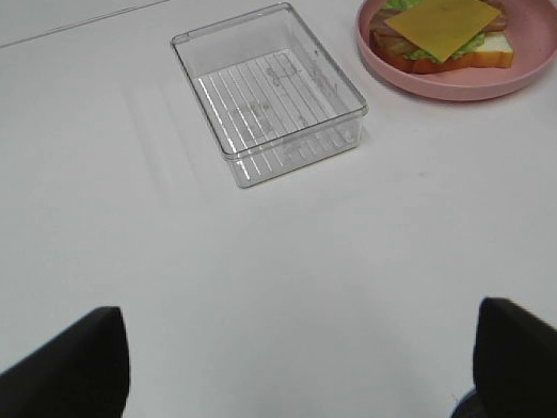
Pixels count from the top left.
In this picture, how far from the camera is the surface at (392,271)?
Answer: Roughly 15.9 inches.
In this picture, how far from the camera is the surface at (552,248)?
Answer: Roughly 15.8 inches.
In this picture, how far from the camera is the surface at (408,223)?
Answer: Roughly 16.9 inches.
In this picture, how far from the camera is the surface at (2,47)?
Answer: Roughly 25.4 inches.
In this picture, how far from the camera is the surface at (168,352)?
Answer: Roughly 15.1 inches.
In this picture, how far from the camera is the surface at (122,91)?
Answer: Roughly 22.5 inches.
